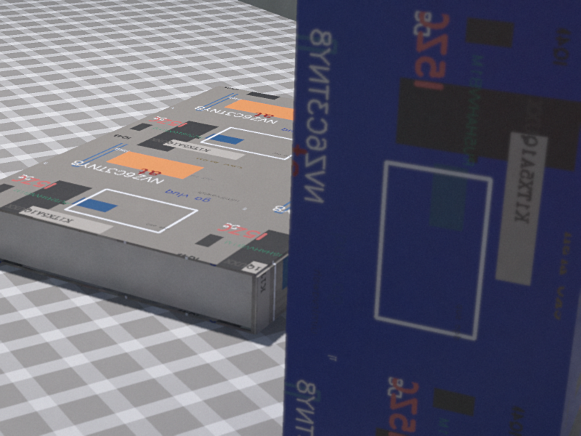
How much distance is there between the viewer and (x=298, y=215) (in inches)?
11.04

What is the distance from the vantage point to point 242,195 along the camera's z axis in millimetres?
471

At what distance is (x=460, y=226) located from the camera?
26.5cm

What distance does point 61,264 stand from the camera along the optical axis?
445 millimetres

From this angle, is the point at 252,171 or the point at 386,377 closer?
the point at 386,377

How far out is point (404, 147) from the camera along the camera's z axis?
0.264 metres

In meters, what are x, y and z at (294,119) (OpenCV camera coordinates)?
(0.001, -0.023, 0.272)

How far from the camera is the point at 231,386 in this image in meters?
0.376

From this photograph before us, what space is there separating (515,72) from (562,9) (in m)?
0.016

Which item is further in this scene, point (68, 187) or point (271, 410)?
point (68, 187)

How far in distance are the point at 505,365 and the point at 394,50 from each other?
0.077 meters

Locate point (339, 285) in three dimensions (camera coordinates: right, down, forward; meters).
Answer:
(0.012, 0.016, 0.282)

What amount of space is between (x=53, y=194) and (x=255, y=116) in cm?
13.7

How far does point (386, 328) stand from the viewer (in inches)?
11.08

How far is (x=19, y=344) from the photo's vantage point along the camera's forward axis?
397mm

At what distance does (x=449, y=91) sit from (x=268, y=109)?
1.087ft
